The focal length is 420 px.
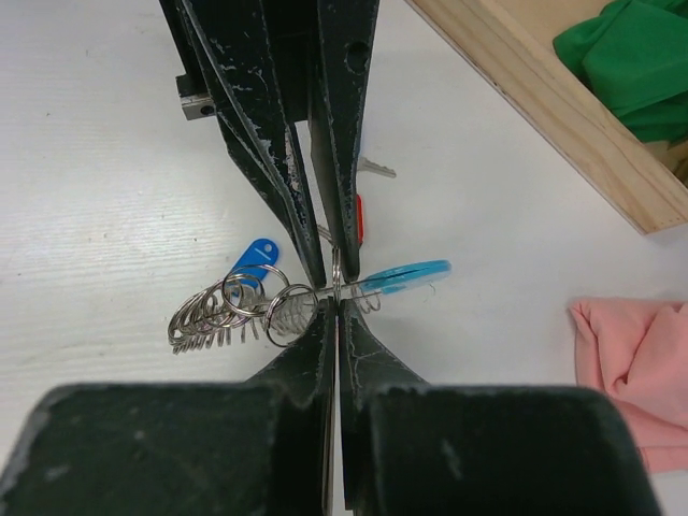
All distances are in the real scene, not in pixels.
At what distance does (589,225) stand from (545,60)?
150mm

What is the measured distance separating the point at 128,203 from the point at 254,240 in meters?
0.092

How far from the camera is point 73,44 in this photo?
315mm

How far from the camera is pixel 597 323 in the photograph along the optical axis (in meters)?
0.328

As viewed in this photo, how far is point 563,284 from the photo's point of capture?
36.1cm

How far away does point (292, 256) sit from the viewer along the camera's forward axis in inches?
12.42

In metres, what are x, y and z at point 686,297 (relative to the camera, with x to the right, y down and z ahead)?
(0.319, 0.035, 0.386)

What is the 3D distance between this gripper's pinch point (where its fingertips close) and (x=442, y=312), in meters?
0.200

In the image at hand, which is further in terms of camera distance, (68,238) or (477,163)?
(477,163)

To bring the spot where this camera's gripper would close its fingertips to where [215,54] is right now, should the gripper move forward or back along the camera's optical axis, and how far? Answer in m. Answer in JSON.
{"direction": "back", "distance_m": 0.034}

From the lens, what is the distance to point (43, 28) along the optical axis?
0.313m

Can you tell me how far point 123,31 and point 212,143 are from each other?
0.115m

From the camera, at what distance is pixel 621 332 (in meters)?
0.323

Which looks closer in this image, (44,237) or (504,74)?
(44,237)

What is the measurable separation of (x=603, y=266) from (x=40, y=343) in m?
0.445

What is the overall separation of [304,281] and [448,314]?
0.117 meters

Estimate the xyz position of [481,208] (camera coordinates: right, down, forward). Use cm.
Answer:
(11.8, -4.4, 36.0)

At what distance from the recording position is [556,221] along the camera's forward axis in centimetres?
37.4

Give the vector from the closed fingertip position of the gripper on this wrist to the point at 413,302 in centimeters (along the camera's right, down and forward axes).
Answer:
(5.6, 1.7, 17.8)

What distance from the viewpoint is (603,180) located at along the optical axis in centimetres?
37.9

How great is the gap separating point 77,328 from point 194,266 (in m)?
0.083

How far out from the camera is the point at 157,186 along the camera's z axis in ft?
1.001

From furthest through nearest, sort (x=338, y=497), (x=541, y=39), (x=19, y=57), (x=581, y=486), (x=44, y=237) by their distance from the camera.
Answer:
(x=541, y=39)
(x=19, y=57)
(x=44, y=237)
(x=338, y=497)
(x=581, y=486)

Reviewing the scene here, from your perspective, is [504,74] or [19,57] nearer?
[19,57]

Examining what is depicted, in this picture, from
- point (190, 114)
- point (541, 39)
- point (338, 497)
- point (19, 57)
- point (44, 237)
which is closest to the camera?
point (338, 497)

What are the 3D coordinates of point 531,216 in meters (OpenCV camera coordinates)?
(0.166, -0.038, 0.369)

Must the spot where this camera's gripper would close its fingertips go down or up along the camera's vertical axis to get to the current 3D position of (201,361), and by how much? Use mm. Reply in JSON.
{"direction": "down", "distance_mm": 53}
